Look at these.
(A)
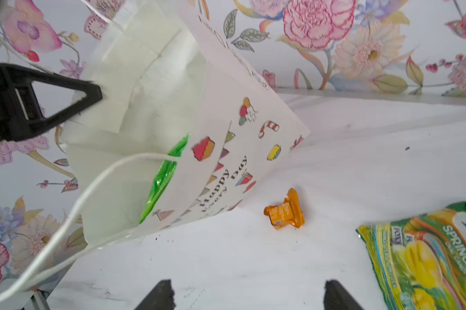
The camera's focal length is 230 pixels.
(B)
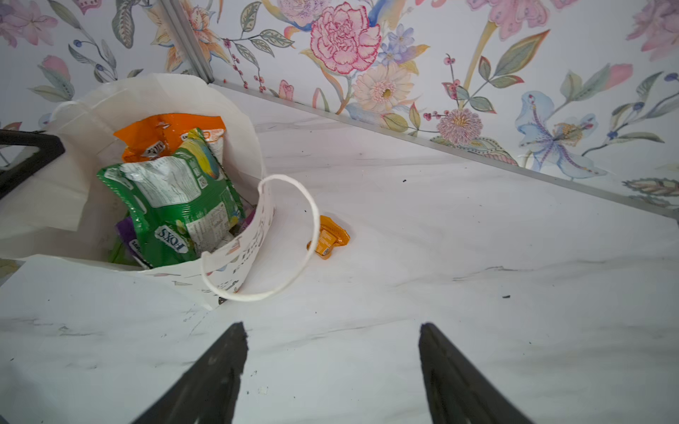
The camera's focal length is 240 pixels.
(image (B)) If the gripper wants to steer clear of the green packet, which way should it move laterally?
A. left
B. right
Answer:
B.
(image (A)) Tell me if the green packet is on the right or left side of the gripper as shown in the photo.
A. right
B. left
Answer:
A.
